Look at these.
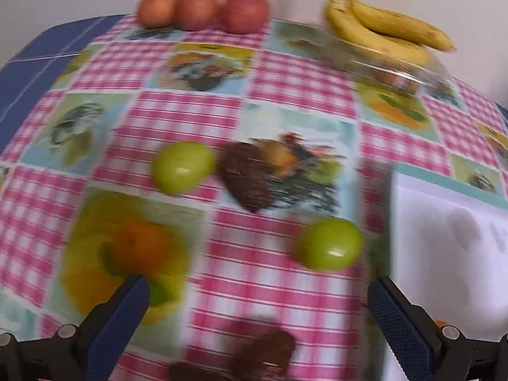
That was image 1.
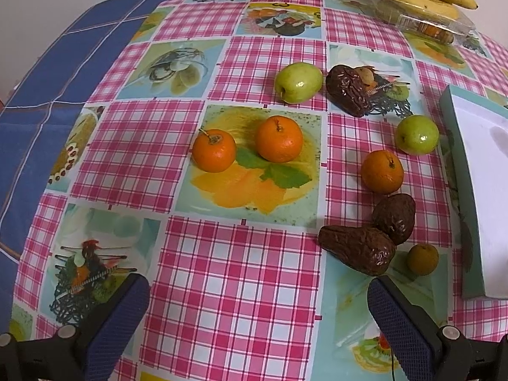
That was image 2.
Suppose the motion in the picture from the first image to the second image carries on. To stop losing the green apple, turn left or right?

right

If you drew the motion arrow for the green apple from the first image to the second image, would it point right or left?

right

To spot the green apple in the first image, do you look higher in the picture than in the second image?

no

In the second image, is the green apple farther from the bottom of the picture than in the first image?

yes

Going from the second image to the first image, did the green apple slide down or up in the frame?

down

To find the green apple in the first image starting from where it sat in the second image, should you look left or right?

left

